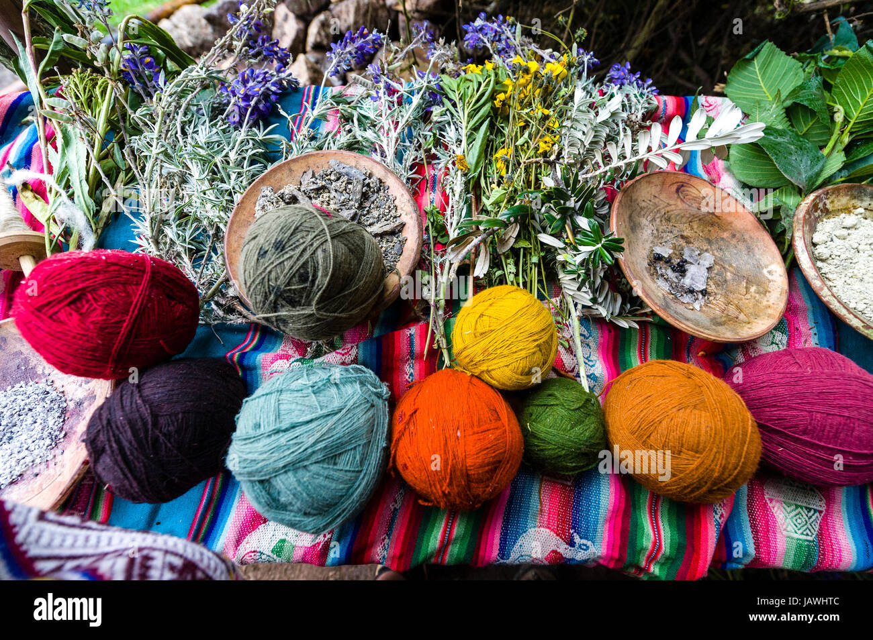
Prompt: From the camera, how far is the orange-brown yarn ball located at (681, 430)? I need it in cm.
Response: about 33.6 cm

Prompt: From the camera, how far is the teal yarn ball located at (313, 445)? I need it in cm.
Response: about 31.4 cm

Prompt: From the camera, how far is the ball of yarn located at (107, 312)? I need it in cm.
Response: about 32.5 cm

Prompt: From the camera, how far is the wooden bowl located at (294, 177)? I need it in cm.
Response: about 41.6 cm

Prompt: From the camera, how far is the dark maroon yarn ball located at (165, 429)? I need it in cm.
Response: about 32.4 cm

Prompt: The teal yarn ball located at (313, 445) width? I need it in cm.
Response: about 11.6 cm

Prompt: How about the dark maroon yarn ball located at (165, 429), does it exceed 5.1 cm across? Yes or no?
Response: yes

